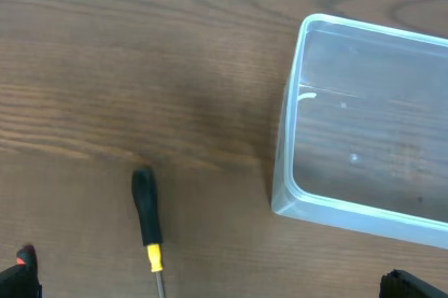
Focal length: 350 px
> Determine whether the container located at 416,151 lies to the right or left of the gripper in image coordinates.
Right.
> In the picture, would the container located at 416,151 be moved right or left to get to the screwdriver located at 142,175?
Left.
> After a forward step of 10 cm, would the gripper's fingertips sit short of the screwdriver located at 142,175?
Yes.
